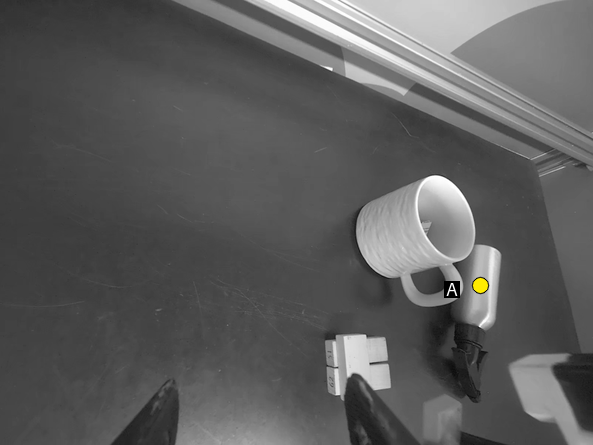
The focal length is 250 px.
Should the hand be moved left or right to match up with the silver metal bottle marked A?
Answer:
right
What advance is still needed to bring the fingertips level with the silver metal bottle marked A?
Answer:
20.9 cm
